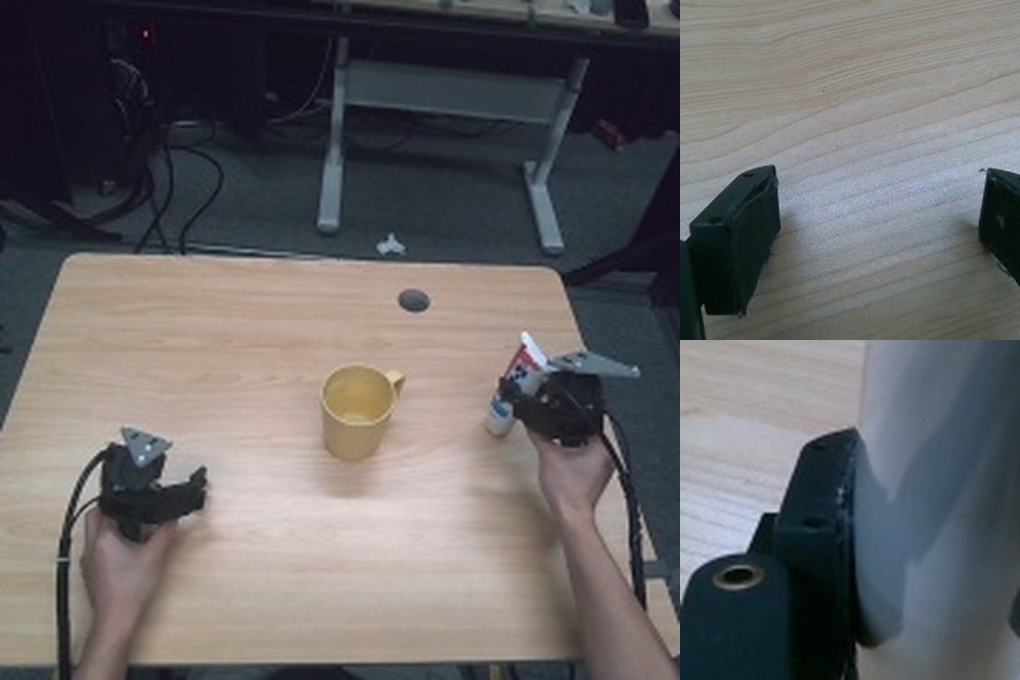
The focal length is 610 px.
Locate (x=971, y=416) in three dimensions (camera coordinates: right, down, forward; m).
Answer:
(0.013, -0.010, 0.062)

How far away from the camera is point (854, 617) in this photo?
0.279 feet

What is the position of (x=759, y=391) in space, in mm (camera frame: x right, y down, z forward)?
(-35, -46, 236)

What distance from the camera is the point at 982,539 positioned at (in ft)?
0.231

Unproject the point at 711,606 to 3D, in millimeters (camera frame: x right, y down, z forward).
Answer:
(-15, 10, 68)

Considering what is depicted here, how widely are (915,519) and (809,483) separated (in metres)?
0.022

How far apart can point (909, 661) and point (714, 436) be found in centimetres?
16.0

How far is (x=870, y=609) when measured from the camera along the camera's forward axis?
0.269 feet

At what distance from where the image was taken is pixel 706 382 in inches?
9.50

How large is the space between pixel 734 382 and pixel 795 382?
0.081 feet

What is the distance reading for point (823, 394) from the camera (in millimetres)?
231

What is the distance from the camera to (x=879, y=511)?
0.076 m

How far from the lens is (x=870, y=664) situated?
0.087 meters

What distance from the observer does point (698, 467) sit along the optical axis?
0.217 meters

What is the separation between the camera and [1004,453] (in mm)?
64

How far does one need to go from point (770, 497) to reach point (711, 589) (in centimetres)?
13.7
